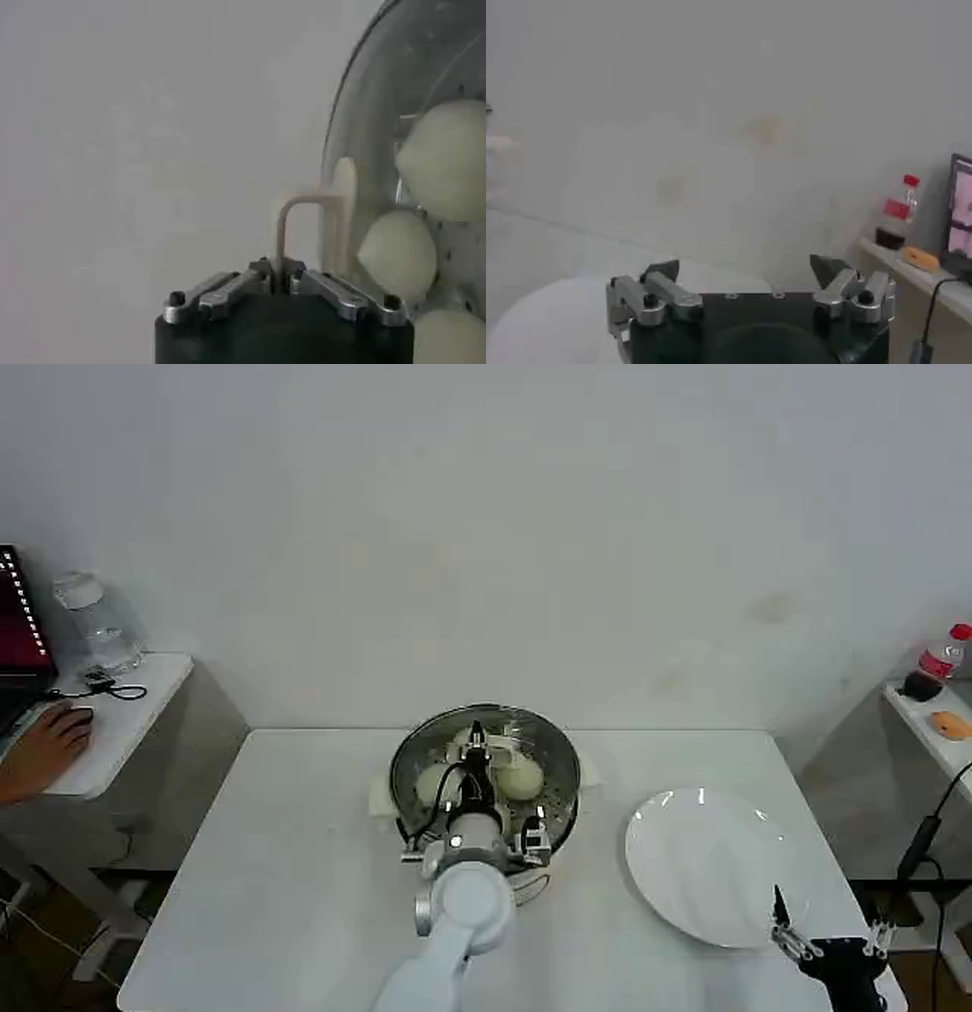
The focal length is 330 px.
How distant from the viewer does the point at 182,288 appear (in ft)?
1.663

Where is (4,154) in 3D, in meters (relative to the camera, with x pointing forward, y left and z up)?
(0.475, 0.336, 0.038)

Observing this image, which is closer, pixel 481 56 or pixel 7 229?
pixel 481 56

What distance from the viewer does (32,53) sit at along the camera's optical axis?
0.448 meters

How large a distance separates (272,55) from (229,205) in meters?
0.221

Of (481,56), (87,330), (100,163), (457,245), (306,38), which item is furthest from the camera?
(87,330)

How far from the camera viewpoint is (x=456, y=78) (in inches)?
8.60

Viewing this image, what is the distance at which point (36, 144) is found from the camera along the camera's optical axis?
472 mm

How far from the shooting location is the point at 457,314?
19.9 cm

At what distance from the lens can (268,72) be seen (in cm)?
44.5

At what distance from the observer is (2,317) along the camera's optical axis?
1.681ft

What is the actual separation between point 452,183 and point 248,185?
1.071ft

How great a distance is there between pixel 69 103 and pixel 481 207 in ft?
1.583

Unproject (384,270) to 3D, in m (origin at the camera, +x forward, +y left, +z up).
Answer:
(0.266, -0.119, -0.074)

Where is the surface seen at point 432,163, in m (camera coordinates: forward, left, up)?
(0.188, -0.112, 0.011)

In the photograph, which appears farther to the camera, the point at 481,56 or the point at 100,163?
the point at 100,163

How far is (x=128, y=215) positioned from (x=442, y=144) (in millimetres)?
425

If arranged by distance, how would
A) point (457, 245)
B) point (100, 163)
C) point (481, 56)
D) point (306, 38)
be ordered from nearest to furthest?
point (481, 56)
point (457, 245)
point (306, 38)
point (100, 163)

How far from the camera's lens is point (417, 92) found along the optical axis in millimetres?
246

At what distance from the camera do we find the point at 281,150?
47.6 cm

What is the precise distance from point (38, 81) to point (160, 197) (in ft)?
0.746

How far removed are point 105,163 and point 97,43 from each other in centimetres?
16.0

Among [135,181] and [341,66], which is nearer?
[341,66]
